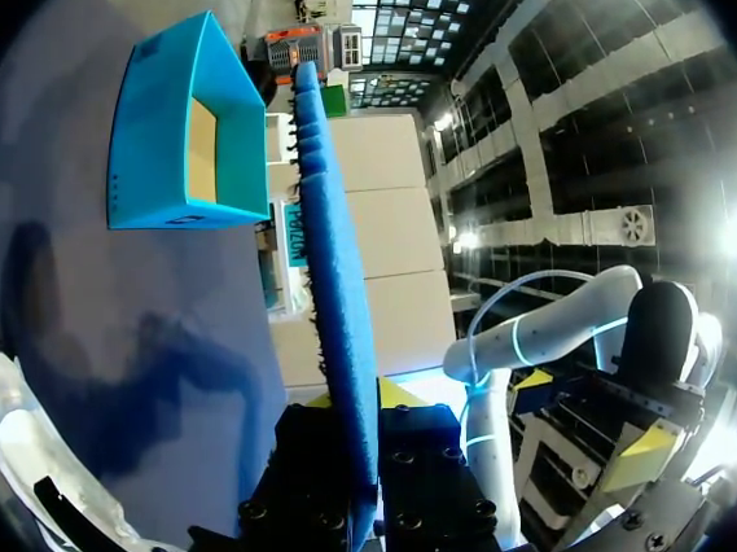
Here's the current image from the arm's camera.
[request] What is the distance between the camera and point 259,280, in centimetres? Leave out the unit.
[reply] 89.6
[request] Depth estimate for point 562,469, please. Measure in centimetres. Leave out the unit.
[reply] 345.0
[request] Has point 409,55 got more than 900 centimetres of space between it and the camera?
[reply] No.
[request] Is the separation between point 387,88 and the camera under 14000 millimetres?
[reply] Yes.
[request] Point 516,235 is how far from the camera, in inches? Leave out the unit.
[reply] 193.3
